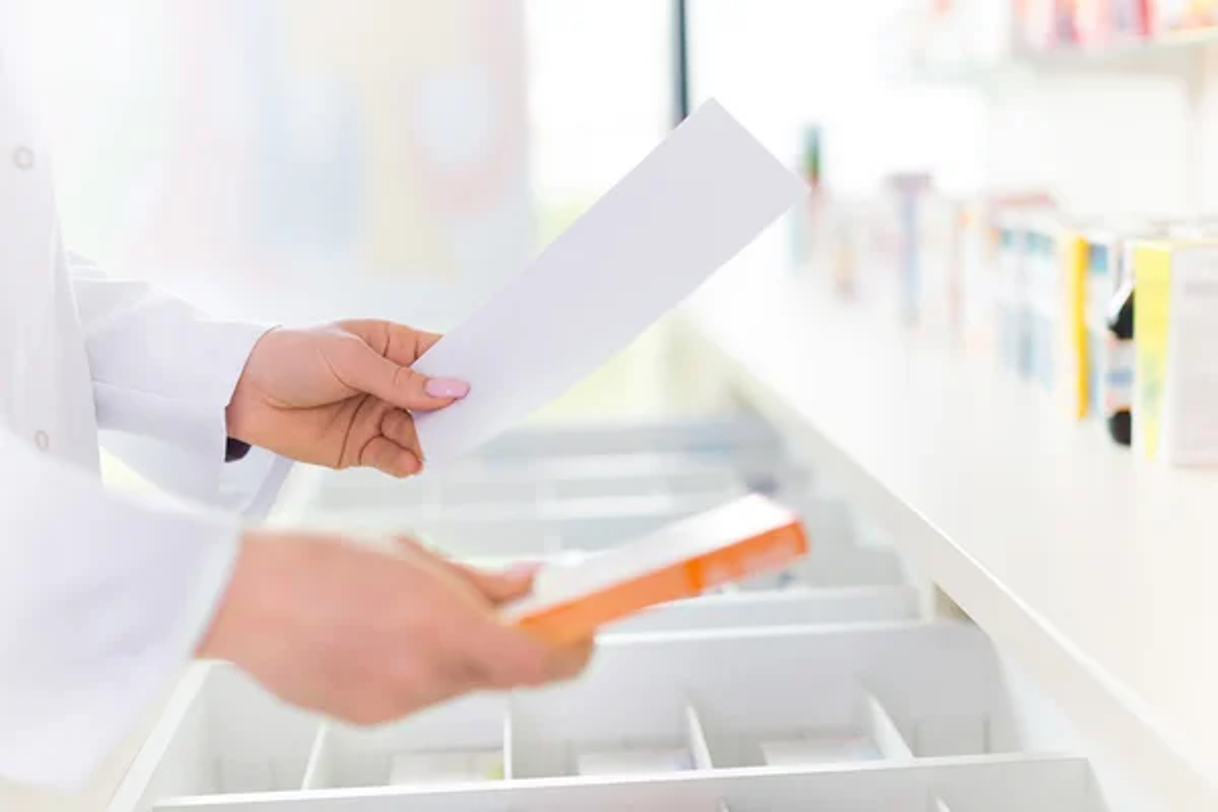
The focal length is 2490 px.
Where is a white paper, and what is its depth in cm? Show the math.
Pixel: (605, 277)
Edge pixels: (423, 439), (760, 147)
Apparent size = √((760 - 423)² + (439 - 147)²) = 446 px
Real size ≈ 19.8 cm
Distance = focal length · real size / apparent size = 2490 · 19.8 / 446 = 110.5 cm
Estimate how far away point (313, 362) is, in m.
1.157
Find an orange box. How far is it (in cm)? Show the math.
Pixel: (662, 569)
Edge pixels: (504, 618), (796, 520)
Apparent size = √((796 - 504)² + (618 - 520)²) = 308 px
Real size ≈ 11.0 cm
Distance = focal length · real size / apparent size = 2490 · 11.0 / 308 = 88.9 cm
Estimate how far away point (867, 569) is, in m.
1.568
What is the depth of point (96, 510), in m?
0.881
